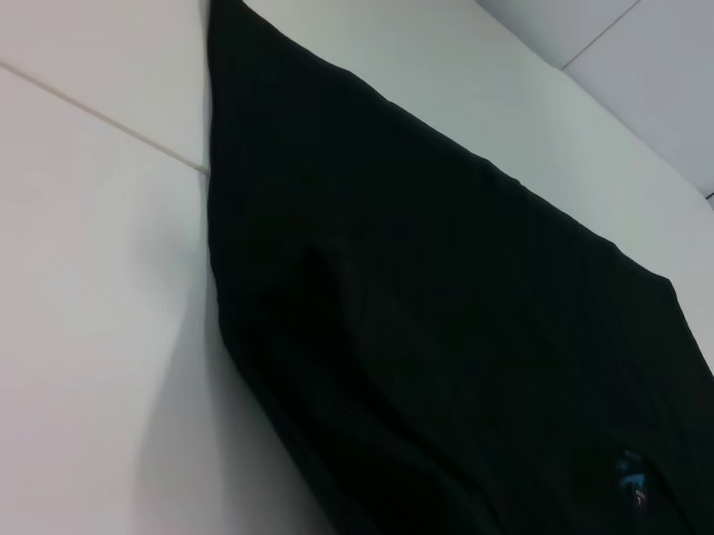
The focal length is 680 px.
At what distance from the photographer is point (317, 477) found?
0.824 ft

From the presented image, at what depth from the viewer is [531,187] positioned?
1.952 ft

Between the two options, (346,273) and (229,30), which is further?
(229,30)

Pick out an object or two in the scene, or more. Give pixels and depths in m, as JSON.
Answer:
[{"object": "black shirt", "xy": [424, 334], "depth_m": 0.349}, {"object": "label", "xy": [634, 482], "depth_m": 0.407}]

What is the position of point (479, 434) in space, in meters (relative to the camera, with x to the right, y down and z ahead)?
(0.063, 0.079, 0.334)

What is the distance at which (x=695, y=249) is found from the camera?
861mm

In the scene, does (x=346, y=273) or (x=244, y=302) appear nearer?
(x=244, y=302)

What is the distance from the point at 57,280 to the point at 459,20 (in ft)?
2.026

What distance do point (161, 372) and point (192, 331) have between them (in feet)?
0.079

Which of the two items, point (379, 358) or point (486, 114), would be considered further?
point (486, 114)

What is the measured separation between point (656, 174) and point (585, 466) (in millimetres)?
694

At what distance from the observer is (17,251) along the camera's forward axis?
228 mm

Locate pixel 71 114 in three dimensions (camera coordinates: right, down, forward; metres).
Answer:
(-0.114, -0.065, 0.281)

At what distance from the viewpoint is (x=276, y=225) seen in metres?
0.318

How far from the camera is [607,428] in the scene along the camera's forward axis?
42.1cm

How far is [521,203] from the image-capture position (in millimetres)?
544

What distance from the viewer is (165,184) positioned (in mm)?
294

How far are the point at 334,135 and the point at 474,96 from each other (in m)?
0.267
